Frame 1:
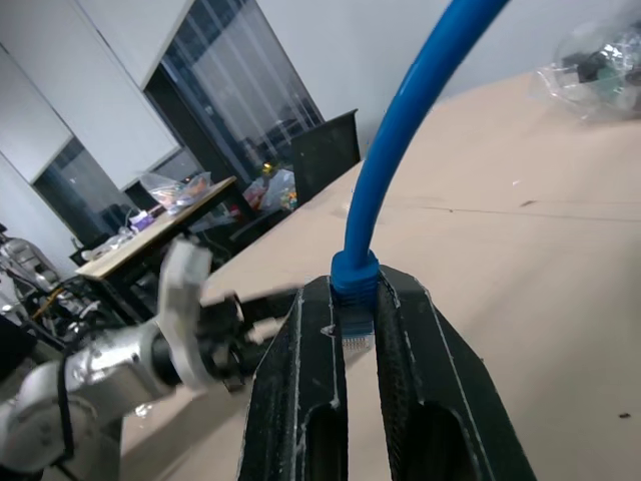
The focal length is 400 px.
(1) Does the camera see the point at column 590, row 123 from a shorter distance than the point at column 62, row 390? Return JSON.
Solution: {"answer": false}
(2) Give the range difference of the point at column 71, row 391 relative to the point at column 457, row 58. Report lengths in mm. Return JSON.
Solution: {"answer_mm": 213}
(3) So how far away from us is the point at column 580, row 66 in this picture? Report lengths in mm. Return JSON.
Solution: {"answer_mm": 364}
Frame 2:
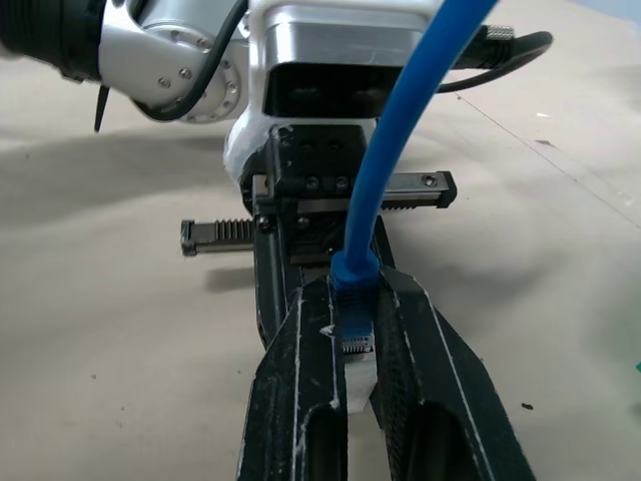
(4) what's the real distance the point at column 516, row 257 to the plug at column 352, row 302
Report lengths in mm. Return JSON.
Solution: {"answer_mm": 137}
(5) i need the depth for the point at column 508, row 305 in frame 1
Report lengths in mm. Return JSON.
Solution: {"answer_mm": 246}
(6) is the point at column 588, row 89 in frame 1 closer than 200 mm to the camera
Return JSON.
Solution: {"answer": false}
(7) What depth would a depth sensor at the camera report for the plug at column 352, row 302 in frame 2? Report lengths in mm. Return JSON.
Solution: {"answer_mm": 88}
